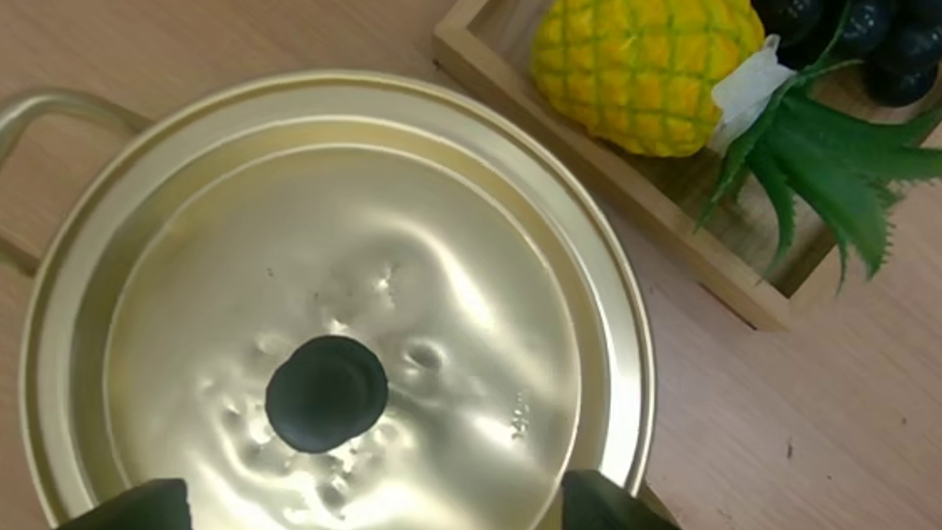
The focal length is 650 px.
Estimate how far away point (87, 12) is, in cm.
23.9
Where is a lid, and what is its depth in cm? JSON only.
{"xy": [333, 305], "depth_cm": 17.6}
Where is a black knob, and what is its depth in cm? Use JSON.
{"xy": [327, 393], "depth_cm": 15.1}
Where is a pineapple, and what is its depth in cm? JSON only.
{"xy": [646, 29], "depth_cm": 18.0}
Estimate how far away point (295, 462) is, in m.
0.18
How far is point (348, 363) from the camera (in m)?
0.16
